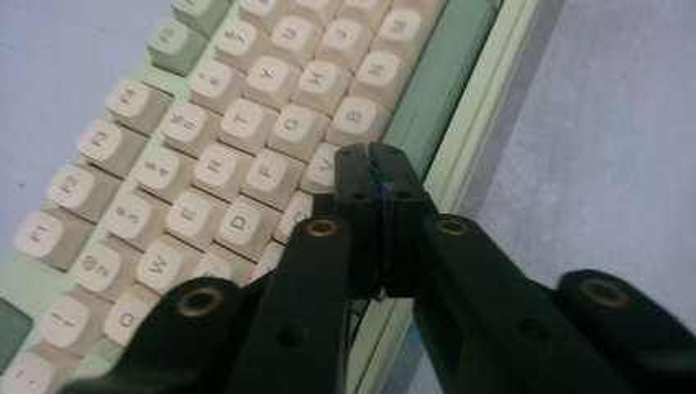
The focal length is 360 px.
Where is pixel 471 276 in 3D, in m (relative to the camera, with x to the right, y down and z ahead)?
(0.022, 0.014, 0.063)

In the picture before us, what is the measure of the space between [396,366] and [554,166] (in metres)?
0.089

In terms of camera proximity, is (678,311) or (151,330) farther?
(678,311)

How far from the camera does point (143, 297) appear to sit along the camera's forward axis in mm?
114

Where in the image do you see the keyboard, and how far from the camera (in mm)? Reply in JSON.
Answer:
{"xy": [204, 164], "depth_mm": 123}

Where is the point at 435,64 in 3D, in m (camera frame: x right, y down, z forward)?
(0.029, -0.044, 0.118)

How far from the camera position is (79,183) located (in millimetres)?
126

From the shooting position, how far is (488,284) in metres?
0.061

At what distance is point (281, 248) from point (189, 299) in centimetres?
5.0

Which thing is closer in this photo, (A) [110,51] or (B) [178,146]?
(B) [178,146]

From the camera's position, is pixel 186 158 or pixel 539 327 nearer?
pixel 539 327

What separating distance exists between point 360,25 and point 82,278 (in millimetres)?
128

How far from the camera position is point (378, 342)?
10.3 cm

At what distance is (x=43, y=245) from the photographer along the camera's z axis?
0.121 meters

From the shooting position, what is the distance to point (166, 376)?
0.048m

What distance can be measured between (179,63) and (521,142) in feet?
0.440

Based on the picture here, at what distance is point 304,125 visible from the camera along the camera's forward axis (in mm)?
120

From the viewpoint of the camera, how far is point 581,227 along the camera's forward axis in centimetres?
11.8
